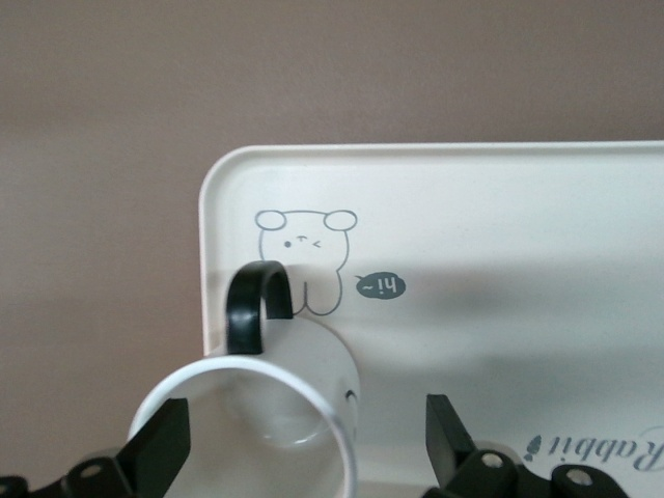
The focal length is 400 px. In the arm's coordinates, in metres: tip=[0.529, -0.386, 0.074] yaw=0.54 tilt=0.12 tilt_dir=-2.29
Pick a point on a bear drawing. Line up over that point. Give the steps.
Bear drawing: at (306, 254)
Spot straight below the gripper: (329, 349)
Error right in the image ≈ -0.015 m
Error up in the image ≈ 0.052 m
Image right, in the arm's axes = (cos(yaw), sin(yaw)) = (cos(0.54), sin(0.54)) = (0.858, 0.514)
Image up, in the arm's axes = (-sin(yaw), cos(yaw)) = (-0.514, 0.858)
Move = error right * image right + error up * image up = -0.015 * (0.858, 0.514) + 0.052 * (-0.514, 0.858) = (-0.040, 0.037) m
New position = tip + move = (0.529, -0.386) + (-0.040, 0.037) = (0.489, -0.349) m
Length of the move = sqrt((-0.040)^2 + 0.037^2) = 0.054 m
Already lined up (within 0.02 m)? 0.054 >= 0.02, so no
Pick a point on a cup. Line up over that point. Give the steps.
Cup: at (272, 423)
Spot straight below the gripper: (329, 349)
Error right in the image ≈ -0.038 m
Error up in the image ≈ -0.051 m
Image right, in the arm's axes = (cos(yaw), sin(yaw)) = (cos(0.54), sin(0.54)) = (0.858, 0.514)
Image up, in the arm's axes = (-sin(yaw), cos(yaw)) = (-0.514, 0.858)
Move = error right * image right + error up * image up = -0.038 * (0.858, 0.514) + (-0.051) * (-0.514, 0.858) = (-0.006, -0.063) m
New position = tip + move = (0.529, -0.386) + (-0.006, -0.063) = (0.523, -0.449) m
Length of the move = sqrt((-0.006)^2 + (-0.063)^2) = 0.063 m
Already lined up (within 0.02 m)? 0.063 >= 0.02, so no
